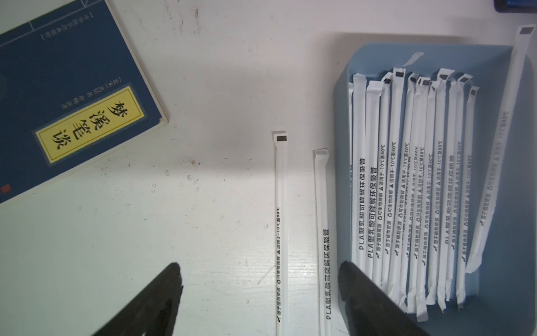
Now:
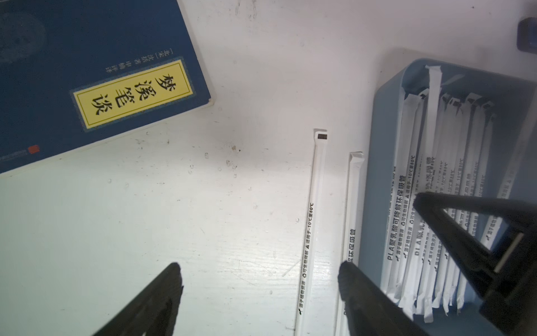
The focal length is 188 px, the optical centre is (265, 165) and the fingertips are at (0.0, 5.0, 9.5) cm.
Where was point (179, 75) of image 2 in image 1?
[129, 101]
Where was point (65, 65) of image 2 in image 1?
[26, 108]
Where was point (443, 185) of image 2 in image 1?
[421, 172]
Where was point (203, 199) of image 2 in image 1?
[169, 216]
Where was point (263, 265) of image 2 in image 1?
[236, 275]
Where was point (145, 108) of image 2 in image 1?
[101, 136]
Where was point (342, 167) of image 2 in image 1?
[307, 167]
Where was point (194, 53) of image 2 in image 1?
[141, 77]
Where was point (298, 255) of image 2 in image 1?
[271, 261]
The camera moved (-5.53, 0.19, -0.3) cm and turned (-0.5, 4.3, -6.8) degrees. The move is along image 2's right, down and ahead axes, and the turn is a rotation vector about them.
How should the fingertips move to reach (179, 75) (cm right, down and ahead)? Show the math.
Same point in image 1: (129, 101)
Lens distortion: small
With the camera's turn undone = (129, 101) rotated by (0.5, -4.3, 6.8) degrees = (115, 78)
Parallax in x = 115 - 179 = -64 px
Pixels from centre = 115 - 265 = -150 px
Depth = (focal length * move right - pixels from centre * move ahead) / parallax = (188 * (-5.53) - (-150) * (-0.3)) / (-64) = (-1039.64 - 45) / (-64) = -1084.64 / (-64) = 16.9 cm
Right of the camera ≈ -7.7 cm
Down from the camera ≈ -7.6 cm
Offset = (right, down, depth) - fingertips = (-7.7, -7.6, 16.9) - (0.0, 5.0, 9.5) = (-7.7, -12.6, 7.4) cm
If I closed now, would that point be between the fingertips? no
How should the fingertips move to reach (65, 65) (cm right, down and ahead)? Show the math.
Same point in image 1: (26, 108)
Lens distortion: small
With the camera's turn undone = (26, 108) rotated by (0.5, -4.3, 6.8) degrees = (-6, 68)
Parallax in x = -6 - 65 = -71 px
Pixels from centre = -6 - 265 = -271 px
Depth = (focal length * move right - pixels from centre * move ahead) / parallax = (188 * (-5.53) - (-271) * (-0.3)) / (-71) = (-1039.64 - 81.3) / (-71) = -1120.94 / (-71) = 15.8 cm
Right of the camera ≈ -16.9 cm
Down from the camera ≈ -7.9 cm
Offset = (right, down, depth) - fingertips = (-16.9, -7.9, 15.8) - (0.0, 5.0, 9.5) = (-16.9, -12.9, 6.3) cm
If I closed now, would that point be between the fingertips? no
